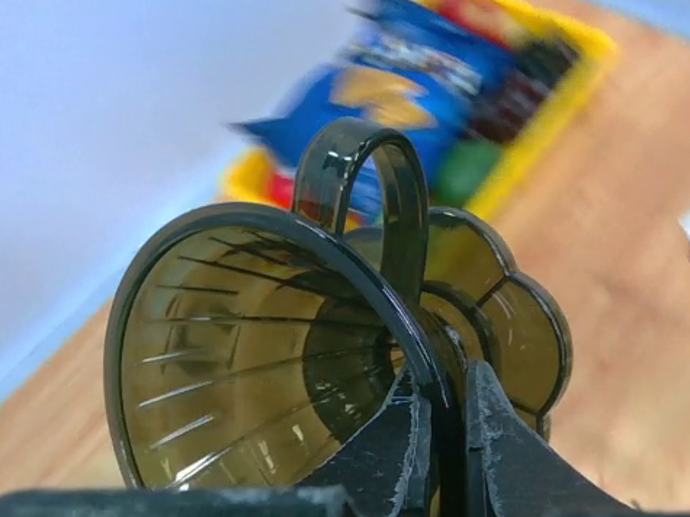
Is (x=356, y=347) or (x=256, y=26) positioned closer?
(x=356, y=347)

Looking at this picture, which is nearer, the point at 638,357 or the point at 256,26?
the point at 638,357

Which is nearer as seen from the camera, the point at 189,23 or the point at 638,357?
the point at 638,357

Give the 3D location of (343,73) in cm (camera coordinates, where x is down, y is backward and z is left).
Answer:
(-17.7, -62.6, -0.2)

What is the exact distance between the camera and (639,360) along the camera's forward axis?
51.6 cm

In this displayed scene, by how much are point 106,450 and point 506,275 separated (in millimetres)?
535

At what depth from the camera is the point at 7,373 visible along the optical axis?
66.5cm

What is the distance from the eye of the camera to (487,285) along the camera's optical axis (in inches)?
6.94

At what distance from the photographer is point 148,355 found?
0.563ft

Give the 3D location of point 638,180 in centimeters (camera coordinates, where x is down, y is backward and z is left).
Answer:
(-8.1, -61.1, -30.1)

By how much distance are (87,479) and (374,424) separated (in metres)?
0.577

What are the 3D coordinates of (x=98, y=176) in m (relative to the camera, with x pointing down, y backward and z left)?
(-0.075, -0.644, 0.227)

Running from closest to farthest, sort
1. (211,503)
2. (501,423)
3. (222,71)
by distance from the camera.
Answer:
(211,503) < (501,423) < (222,71)

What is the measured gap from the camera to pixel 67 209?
0.637 metres

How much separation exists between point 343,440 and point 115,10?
0.518 meters

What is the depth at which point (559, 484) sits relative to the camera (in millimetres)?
74

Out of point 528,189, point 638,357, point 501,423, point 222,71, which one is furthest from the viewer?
point 222,71

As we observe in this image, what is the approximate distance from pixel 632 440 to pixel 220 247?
1.473 feet

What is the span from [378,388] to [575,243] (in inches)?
18.62

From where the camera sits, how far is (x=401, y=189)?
150mm

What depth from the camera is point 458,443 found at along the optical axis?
0.300ft

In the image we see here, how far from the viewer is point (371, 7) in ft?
2.268

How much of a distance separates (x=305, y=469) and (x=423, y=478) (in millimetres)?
105
